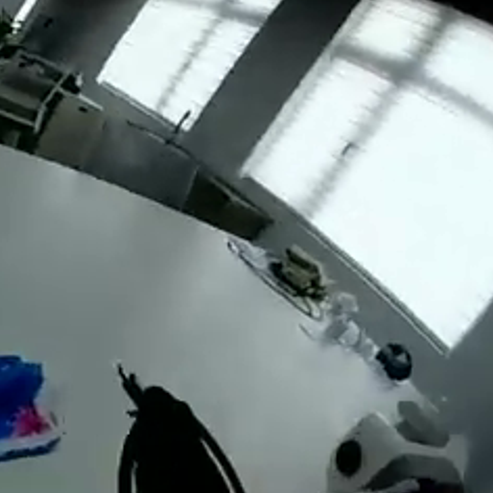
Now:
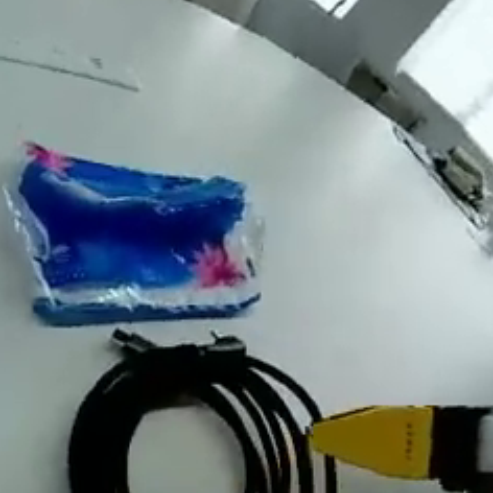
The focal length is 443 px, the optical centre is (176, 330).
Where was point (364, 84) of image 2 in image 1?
[204, 201]
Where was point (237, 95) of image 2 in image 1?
[62, 259]
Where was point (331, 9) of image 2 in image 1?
[178, 122]
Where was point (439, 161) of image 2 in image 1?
[275, 264]
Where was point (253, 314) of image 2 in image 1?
[56, 449]
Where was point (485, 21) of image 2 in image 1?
[323, 114]
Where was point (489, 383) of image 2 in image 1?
[302, 461]
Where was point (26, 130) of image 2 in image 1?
out of view
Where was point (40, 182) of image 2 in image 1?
out of view
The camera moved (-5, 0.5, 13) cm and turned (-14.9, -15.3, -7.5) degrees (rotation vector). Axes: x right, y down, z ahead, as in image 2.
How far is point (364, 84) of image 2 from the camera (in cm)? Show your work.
Same point in image 1: (204, 201)
Lens distortion: too large to triangulate
Depth by eye ≈ 177.2 cm
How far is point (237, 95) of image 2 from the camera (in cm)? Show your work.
Same point in image 1: (62, 259)
Lens distortion: too large to triangulate
Depth by eye ≈ 48.0 cm
